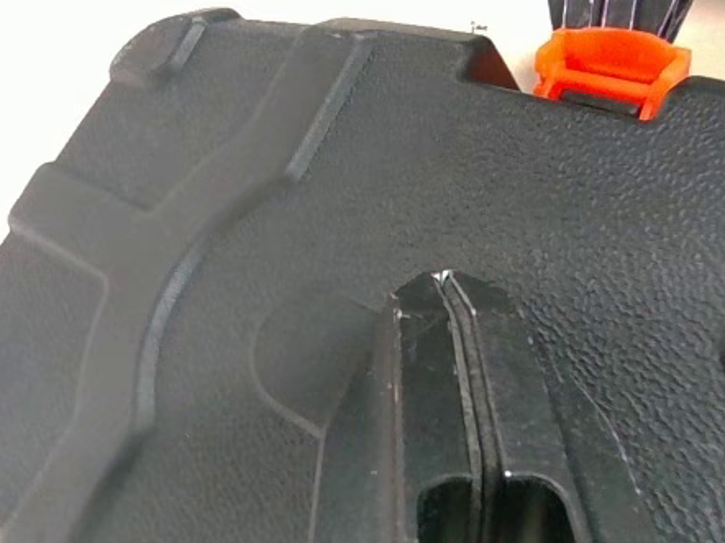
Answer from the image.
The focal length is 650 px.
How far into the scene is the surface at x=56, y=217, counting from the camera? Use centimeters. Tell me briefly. From the viewpoint of this photo, the surface at x=56, y=217 is 16cm away.
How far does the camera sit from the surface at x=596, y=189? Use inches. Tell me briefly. From the viewpoint of this photo, the surface at x=596, y=189 is 4in away.
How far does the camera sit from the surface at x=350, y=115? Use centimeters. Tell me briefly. In this image, the depth of the surface at x=350, y=115 is roughly 13cm.
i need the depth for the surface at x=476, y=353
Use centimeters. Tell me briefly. Measured from the camera, the surface at x=476, y=353 is 8cm away.
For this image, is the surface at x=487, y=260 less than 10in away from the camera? yes
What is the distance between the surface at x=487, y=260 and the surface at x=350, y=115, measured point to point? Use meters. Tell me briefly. The segment joining the surface at x=487, y=260 and the surface at x=350, y=115 has a length of 0.04m.
